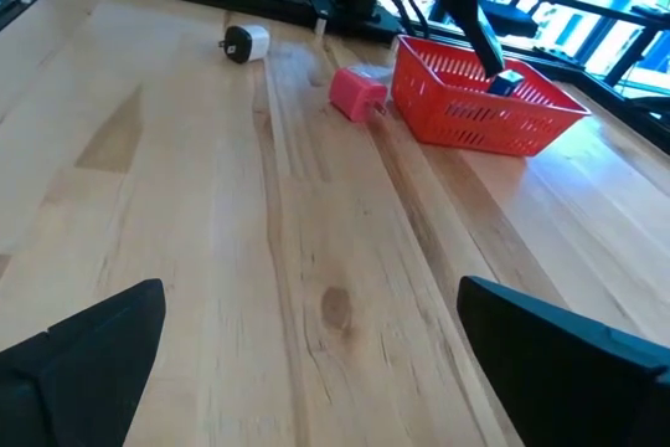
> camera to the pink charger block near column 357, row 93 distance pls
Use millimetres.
342 mm
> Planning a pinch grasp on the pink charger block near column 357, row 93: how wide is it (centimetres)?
4.8 cm
